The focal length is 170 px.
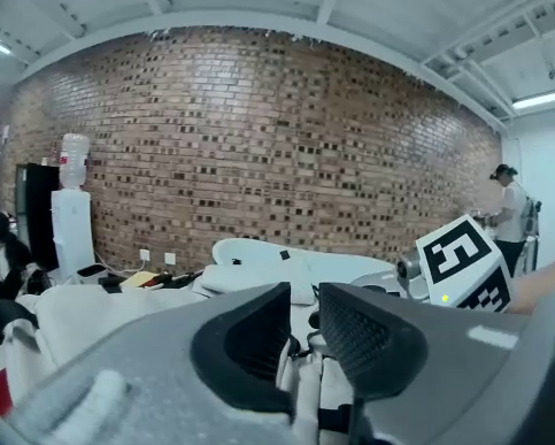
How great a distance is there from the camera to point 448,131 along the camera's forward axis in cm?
117.7

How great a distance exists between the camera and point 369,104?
3.706 feet

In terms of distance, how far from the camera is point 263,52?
1.014m

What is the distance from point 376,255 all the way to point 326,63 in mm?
1759

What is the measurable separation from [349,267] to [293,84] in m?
1.453

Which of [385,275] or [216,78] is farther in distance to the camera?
[216,78]

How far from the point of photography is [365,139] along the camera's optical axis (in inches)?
46.97

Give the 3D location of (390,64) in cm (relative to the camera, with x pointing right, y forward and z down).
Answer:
(106.9, 104.1, -153.0)

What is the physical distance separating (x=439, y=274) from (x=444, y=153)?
2.107m

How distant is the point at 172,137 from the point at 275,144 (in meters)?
0.789

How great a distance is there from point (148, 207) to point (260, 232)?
0.912 metres

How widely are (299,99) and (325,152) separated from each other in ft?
1.543

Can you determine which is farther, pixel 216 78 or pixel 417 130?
pixel 417 130

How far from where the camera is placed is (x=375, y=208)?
1.308 metres

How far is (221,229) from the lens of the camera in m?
1.293

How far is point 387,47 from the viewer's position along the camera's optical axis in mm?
989

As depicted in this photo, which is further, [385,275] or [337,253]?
[337,253]

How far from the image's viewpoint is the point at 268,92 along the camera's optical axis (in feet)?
3.592

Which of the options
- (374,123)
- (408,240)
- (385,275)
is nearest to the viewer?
(385,275)

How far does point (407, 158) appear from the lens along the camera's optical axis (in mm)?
1231

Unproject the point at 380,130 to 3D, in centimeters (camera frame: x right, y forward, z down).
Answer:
(87.7, 117.8, -77.8)

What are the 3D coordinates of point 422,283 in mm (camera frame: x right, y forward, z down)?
(130, 124, 61)

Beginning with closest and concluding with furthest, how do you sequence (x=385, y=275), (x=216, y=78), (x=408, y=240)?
(x=385, y=275), (x=216, y=78), (x=408, y=240)
